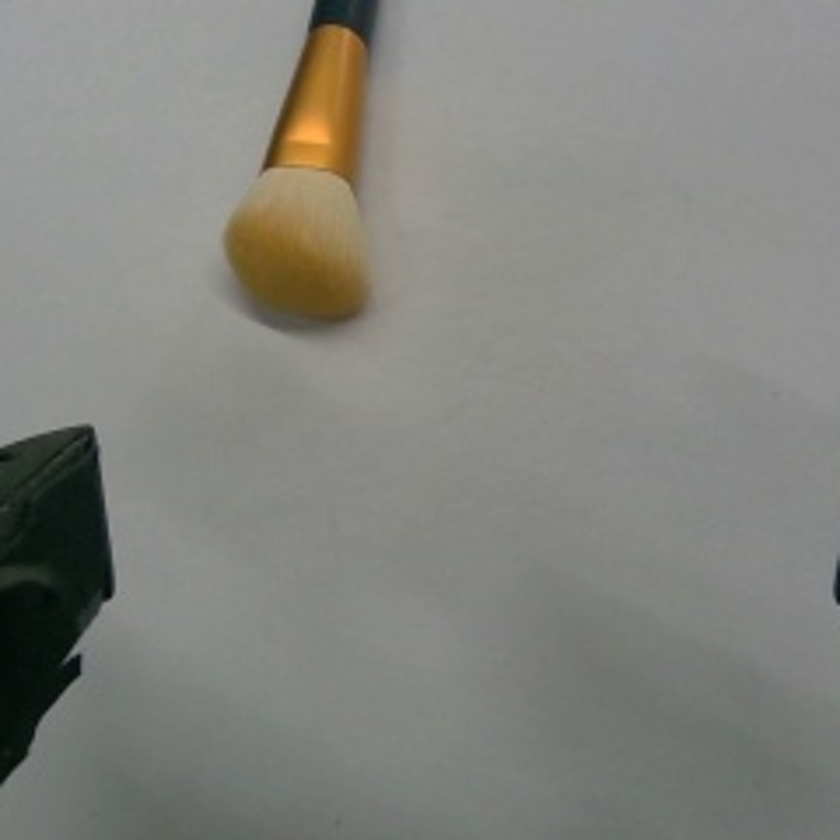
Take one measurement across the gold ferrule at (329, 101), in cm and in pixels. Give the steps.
True size: about 1.8 cm
Edges: (288, 93), (360, 108)
Size in the image = sqrt((360 - 288)^2 + (108 - 93)^2) = 74 px
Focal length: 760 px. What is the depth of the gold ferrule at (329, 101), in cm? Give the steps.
Distance from the camera = focal length * true size / size in the image = 760 * 1.8 / 74 = 18.5 cm
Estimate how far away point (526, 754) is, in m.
0.14
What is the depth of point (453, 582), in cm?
14.9
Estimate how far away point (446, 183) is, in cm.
18.7
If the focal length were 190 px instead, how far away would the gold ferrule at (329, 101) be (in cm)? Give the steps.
Distance from the camera = focal length * true size / size in the image = 190 * 1.8 / 74 = 4.6 cm
